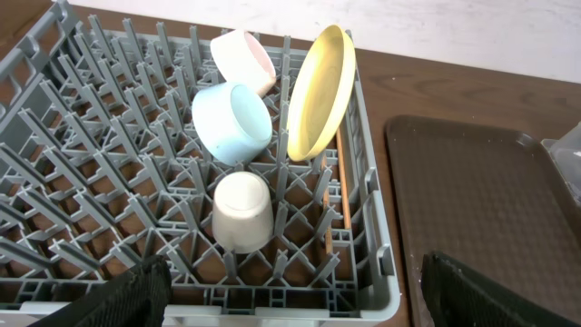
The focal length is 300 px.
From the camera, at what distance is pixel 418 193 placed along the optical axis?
18.33 inches

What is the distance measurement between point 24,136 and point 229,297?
1.247 ft

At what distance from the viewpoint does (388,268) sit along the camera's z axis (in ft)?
1.000

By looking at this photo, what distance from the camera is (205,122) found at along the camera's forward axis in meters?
0.365

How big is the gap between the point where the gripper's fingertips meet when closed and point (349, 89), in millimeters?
261

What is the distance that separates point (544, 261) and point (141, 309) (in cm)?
54.1

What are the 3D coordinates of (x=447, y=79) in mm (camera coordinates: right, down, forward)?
(338, -185, 640)

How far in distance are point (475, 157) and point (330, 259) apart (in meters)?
0.368

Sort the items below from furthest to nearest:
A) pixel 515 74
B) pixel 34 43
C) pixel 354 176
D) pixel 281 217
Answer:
pixel 515 74 → pixel 34 43 → pixel 354 176 → pixel 281 217

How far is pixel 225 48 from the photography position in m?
0.433

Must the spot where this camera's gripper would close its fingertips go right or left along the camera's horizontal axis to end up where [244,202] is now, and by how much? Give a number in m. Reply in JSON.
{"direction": "left", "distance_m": 0.048}

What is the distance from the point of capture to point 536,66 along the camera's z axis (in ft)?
2.204

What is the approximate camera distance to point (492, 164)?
1.690ft

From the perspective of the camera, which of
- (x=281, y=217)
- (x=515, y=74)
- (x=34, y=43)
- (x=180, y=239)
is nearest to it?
(x=281, y=217)

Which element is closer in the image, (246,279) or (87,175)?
(246,279)

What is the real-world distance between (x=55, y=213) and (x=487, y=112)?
741mm

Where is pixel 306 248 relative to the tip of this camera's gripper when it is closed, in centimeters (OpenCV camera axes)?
(2.0, 7.9, 29.9)

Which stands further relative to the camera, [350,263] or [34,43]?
[34,43]

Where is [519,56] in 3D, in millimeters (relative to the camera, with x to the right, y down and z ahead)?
(511, -241, 655)

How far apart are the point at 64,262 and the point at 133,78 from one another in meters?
0.320

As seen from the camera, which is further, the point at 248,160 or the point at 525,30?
the point at 525,30

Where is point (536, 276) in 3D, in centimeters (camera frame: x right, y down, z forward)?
(34.2, 15.7, 40.8)

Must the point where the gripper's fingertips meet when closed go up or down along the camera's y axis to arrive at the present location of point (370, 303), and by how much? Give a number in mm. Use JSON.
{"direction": "down", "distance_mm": 119}

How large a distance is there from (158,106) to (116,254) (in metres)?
0.248

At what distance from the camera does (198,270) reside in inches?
14.39

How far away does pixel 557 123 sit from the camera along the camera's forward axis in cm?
59.6

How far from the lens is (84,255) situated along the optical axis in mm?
317
